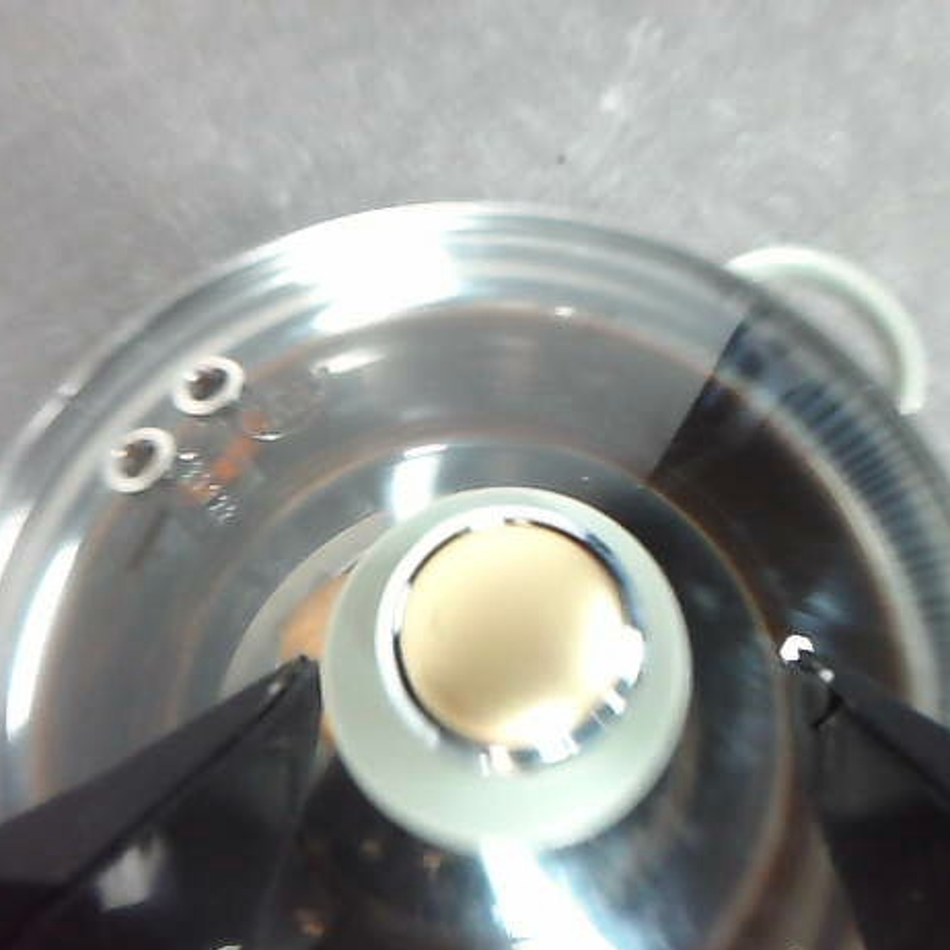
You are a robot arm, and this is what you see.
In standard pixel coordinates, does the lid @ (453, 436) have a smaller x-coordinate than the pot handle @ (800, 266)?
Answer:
Yes
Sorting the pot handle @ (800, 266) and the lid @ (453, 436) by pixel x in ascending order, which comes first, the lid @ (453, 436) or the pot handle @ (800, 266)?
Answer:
The lid
